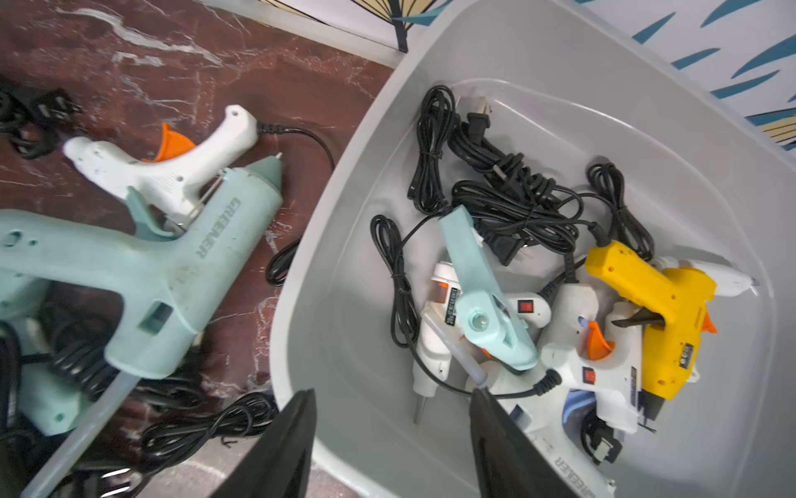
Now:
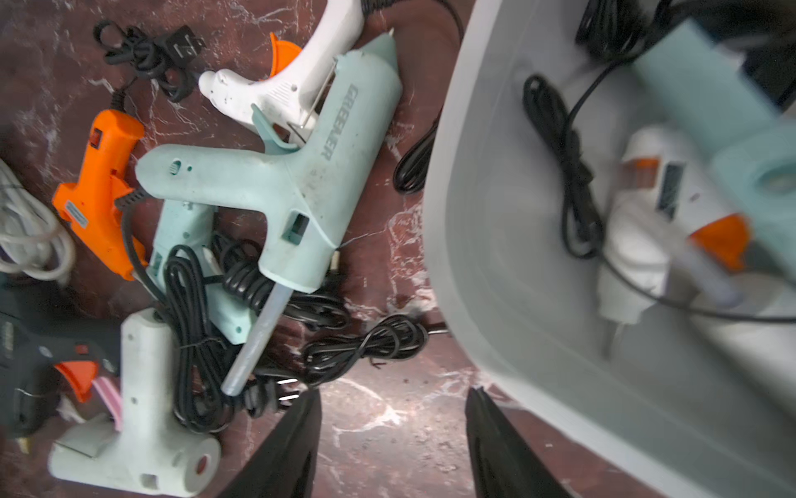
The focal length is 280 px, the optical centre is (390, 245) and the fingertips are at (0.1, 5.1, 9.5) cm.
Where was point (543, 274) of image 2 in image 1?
[378, 356]
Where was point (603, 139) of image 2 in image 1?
[422, 261]
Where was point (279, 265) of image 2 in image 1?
[131, 354]
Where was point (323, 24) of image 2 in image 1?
[218, 133]
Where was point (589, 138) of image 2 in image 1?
[415, 259]
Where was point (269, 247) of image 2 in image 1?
[121, 334]
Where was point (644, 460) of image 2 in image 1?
out of view
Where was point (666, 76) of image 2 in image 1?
[448, 237]
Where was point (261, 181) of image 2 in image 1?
[124, 266]
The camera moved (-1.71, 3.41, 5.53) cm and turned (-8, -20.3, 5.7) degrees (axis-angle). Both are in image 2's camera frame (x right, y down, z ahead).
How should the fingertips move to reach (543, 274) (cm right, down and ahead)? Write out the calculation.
Match in image 1: (378, 356)
Lens distortion: small
Corrected for the turn = (378, 356) rotated by (8, 20.3, -5.7) degrees = (488, 313)
Disparity in x = 488 - 543 = -55 px
Pixels from centre = 488 - 390 = 98 px
Depth = (focal length × move right - pixels from centre × move ahead) / disparity = (280 × (-1.71) - 98 × 5.53) / (-55) = (-478.8 - 541.94) / (-55) = -1020.74 / (-55) = 18.6 cm
Right of the camera = (x - centre x) × depth / focal length = (543 - 390) × 18.6 / 280 = 10.2 cm
Down from the camera = (y - centre y) × depth / focal length = (274 - 245) × 18.6 / 280 = 1.9 cm
Offset = (right, down, depth) - fingertips = (10.2, 1.9, 18.6) - (0.1, 5.1, 9.5) = (10.1, -3.2, 9.1) cm
If I closed now, would that point be between the fingertips? no
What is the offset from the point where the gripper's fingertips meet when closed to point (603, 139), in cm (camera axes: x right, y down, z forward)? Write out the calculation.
Match in image 1: (422, 261)
Lens distortion: small, but non-square pixels can throw off triangulation
Depth ≈ 17.3 cm
Right of the camera ≈ 13.2 cm
Down from the camera ≈ -6.1 cm
Offset = (right, down, depth) - fingertips = (13.2, -6.1, 17.3) - (0.1, 5.1, 9.5) = (13.1, -11.2, 7.8) cm
If I closed now, would that point be between the fingertips? no
